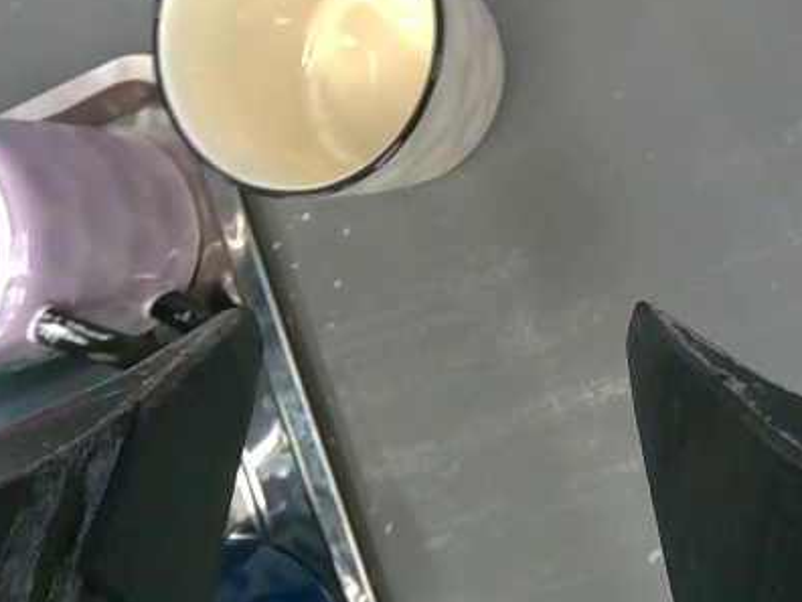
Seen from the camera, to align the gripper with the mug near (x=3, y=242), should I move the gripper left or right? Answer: left
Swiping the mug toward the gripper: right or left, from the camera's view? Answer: right
